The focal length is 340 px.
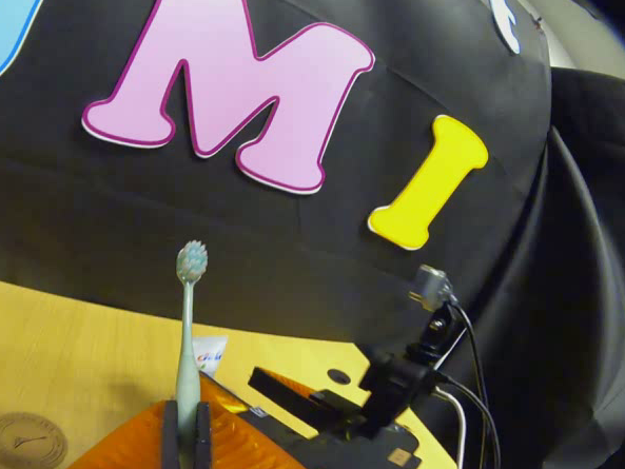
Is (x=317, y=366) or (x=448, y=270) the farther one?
(x=448, y=270)

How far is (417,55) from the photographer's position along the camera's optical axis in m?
0.51

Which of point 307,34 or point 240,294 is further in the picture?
point 240,294

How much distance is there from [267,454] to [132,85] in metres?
0.44

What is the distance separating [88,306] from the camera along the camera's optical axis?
18.03 inches

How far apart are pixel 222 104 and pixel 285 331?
50.9cm

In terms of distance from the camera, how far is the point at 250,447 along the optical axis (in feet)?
0.29

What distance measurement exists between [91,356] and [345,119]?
55.2 cm

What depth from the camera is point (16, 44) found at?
226mm

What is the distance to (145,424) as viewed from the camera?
3.62 inches

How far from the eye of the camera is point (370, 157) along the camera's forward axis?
0.57 meters

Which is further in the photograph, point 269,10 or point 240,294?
point 240,294

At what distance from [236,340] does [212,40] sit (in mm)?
568

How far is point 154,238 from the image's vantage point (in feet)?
1.52

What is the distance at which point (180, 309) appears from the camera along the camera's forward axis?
0.55 m

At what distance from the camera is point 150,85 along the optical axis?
13.86 inches

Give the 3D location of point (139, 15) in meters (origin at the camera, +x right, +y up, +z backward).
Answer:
(-0.174, 0.318, -0.297)

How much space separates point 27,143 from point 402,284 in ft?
2.51

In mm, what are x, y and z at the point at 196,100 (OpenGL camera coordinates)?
(-136, 202, -393)

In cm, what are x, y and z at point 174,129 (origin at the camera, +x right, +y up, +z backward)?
(-17.0, 16.1, -39.8)

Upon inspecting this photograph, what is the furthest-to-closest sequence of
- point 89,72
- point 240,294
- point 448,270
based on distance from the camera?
point 448,270 > point 240,294 > point 89,72

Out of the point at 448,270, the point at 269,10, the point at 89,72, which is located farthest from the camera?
the point at 448,270

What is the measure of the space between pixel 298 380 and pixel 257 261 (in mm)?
257
